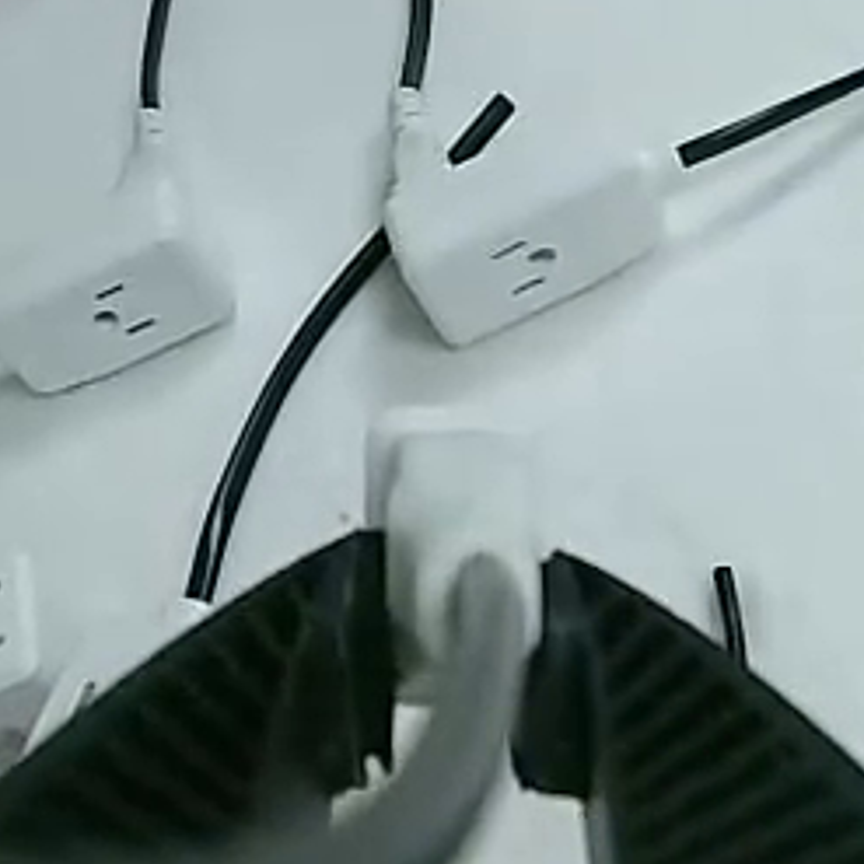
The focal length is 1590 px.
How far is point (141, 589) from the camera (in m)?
0.31
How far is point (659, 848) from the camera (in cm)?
9.8
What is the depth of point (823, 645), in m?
0.26
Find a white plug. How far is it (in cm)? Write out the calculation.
Pixel: (522, 229)
Edges: (385, 208), (635, 261)
Span in the image = √((635 - 385)² + (261 - 208)²) = 256 px
Actual span ≈ 4.9 cm
Depth = focal length × actual span / span in the image = 1590 × 4.9 / 256 = 30.4 cm
